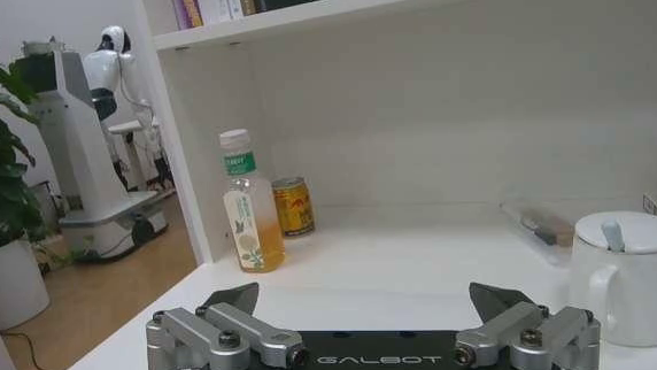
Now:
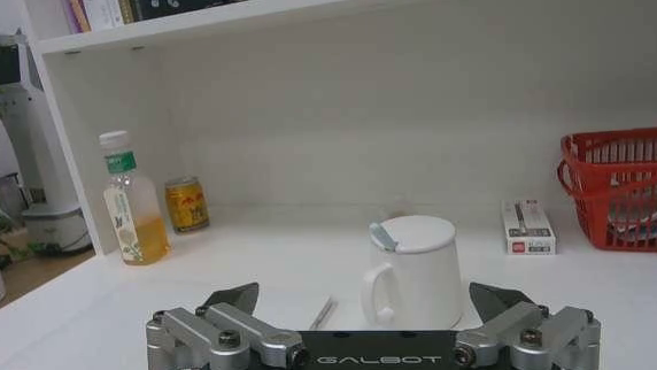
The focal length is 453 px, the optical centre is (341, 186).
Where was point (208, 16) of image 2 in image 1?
[359, 1]
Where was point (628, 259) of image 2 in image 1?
out of view
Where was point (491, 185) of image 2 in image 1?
[626, 178]
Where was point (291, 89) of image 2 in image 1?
[400, 81]
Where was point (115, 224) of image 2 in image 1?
[235, 230]
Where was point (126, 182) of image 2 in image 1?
[246, 184]
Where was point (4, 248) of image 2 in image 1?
[43, 256]
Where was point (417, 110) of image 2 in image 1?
[545, 100]
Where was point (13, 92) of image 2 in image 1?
[49, 100]
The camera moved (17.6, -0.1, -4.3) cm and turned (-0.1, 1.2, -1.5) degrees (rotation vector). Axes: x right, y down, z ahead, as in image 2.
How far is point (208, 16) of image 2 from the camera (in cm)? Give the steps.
In image 1: (359, 1)
Lens distortion: small
Corrected for the turn = (359, 1) rotated by (0.1, -1.2, 1.5) degrees = (354, 1)
Parallax in x = 354 − 208 = 146 px
Pixels from centre = 354 − 341 = 13 px
Depth = (focal length × move right − pixels from centre × move ahead) / parallax = (453 × 17.6 − 13 × (-4.3)) / 146 = (7972.8 − (-55.9)) / 146 = 8028.7 / 146 = 55.0 cm
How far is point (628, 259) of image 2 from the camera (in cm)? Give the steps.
In image 1: out of view, so can't triangulate
Depth by eye ≈ 52.5 cm
